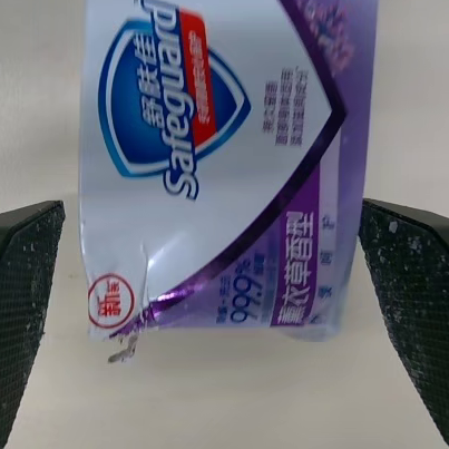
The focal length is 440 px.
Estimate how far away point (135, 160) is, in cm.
9.4
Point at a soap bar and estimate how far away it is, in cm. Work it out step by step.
Location: (228, 58)
Edges: (82, 122), (367, 129)
Size in the image = √((367 - 82)² + (129 - 122)²) = 285 px
Actual size ≈ 6.2 cm
Depth = focal length × actual size / size in the image = 440 × 6.2 / 285 = 9.6 cm
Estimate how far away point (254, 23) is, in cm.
9.1
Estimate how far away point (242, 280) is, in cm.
9.5
